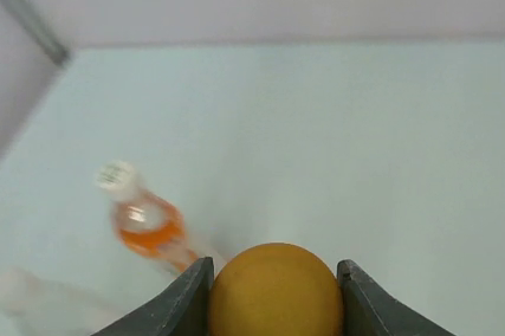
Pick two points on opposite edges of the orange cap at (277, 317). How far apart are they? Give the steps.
Physical size: about 3.6 cm
Endpoints: (208, 317), (342, 317)
Apparent size = 342 - 208 = 134 px
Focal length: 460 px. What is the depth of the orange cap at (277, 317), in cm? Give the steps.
Distance from the camera = focal length * physical size / apparent size = 460 * 3.6 / 134 = 12.4 cm
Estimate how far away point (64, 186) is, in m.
0.699
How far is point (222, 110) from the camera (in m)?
0.685
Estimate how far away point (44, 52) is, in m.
0.882
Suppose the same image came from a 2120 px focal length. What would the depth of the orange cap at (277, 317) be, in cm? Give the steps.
Distance from the camera = focal length * physical size / apparent size = 2120 * 3.6 / 134 = 57.0 cm
